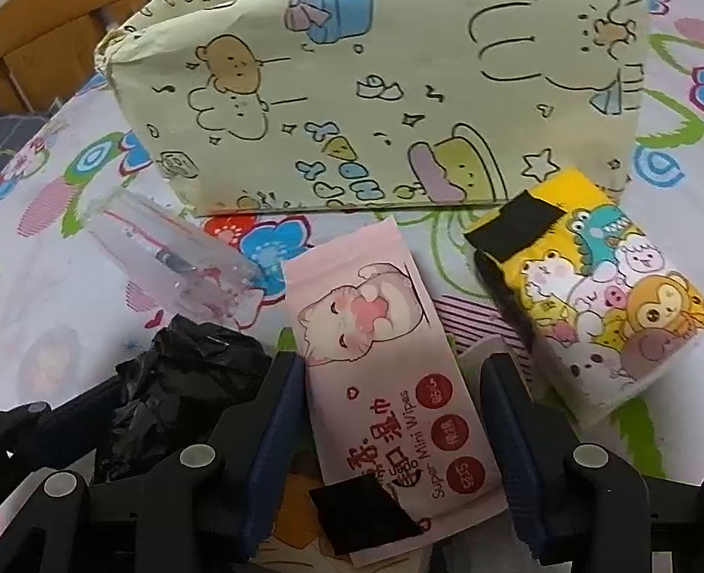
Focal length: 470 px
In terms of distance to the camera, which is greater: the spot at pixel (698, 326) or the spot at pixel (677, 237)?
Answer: The spot at pixel (677, 237)
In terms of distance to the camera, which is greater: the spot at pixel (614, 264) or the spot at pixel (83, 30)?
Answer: The spot at pixel (83, 30)
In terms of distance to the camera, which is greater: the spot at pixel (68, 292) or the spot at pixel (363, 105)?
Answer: The spot at pixel (68, 292)
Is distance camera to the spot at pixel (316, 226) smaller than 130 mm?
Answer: No
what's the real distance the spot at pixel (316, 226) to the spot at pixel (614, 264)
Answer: 121 mm
